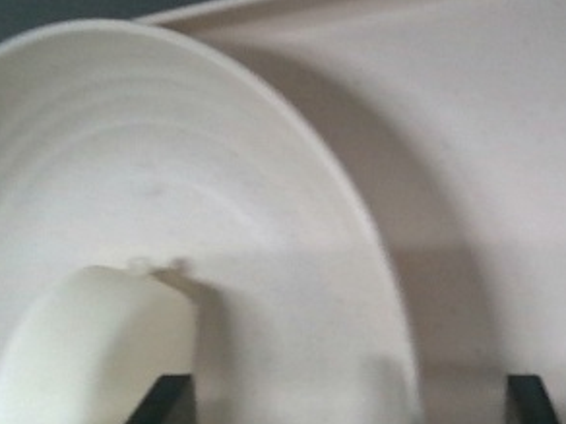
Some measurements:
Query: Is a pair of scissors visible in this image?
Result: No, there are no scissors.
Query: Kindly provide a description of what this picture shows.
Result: The picture is a blurry close-up of a round, pale dish holding a smooth cream-coloured object, set on a light pinkish surface with a dark area in the upper left corner and black gripper tips at the bottom.
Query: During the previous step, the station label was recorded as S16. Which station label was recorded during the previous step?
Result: Station label S16
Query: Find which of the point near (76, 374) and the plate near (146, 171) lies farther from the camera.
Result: The plate
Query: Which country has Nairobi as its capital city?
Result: Nairobi is the capital city of Kenya.
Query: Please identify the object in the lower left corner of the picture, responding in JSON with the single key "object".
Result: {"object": "a smooth, rounded, cream-coloured item"}
